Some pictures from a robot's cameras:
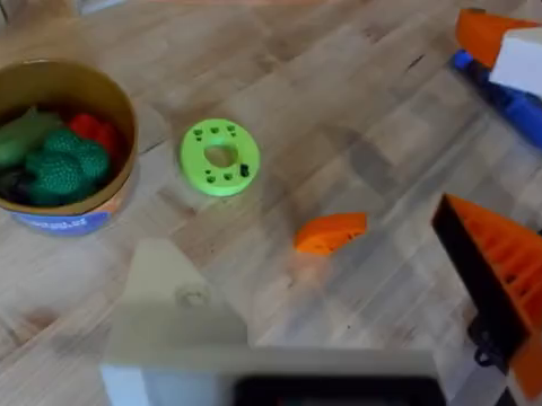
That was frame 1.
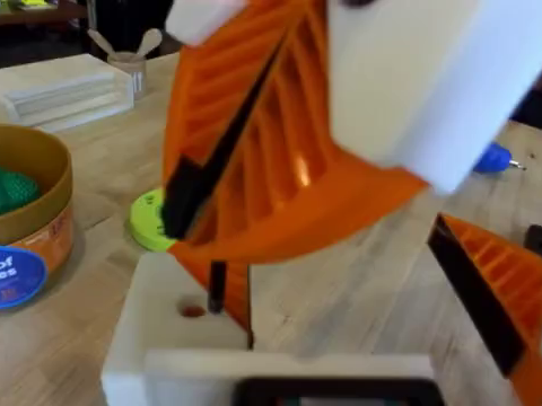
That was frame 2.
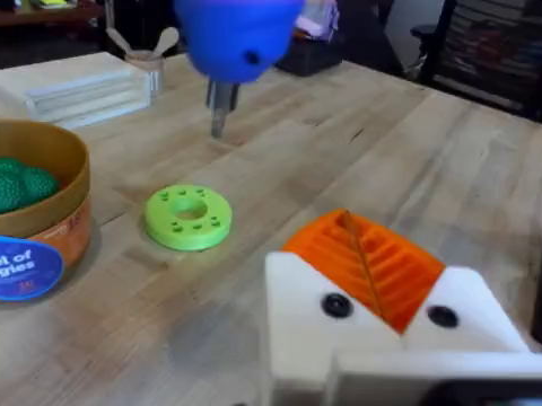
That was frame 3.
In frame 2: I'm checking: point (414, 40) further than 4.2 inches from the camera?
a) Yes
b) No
b
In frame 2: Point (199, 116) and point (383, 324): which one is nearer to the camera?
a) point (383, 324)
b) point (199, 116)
b
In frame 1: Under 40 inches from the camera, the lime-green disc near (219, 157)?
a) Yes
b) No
a
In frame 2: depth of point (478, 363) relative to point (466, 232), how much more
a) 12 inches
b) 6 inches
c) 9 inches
c
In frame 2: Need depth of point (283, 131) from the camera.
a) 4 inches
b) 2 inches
a
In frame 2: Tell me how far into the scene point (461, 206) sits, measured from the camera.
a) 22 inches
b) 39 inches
a
